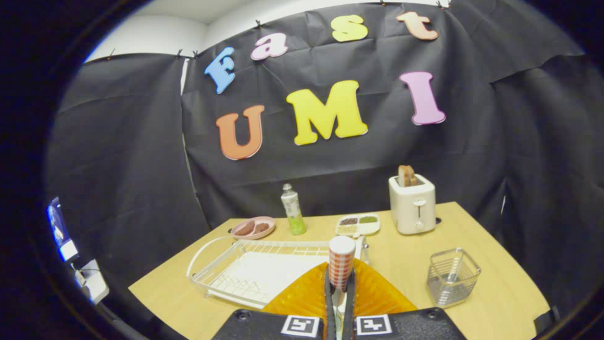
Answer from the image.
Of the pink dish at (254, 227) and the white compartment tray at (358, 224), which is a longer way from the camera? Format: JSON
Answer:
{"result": "pink dish"}
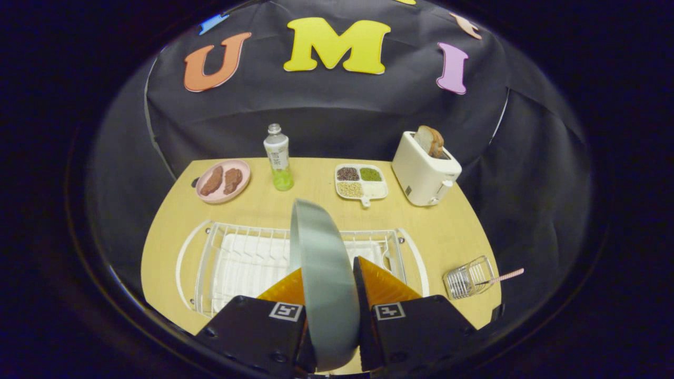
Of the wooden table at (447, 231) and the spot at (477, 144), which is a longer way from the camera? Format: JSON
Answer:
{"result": "spot at (477, 144)"}
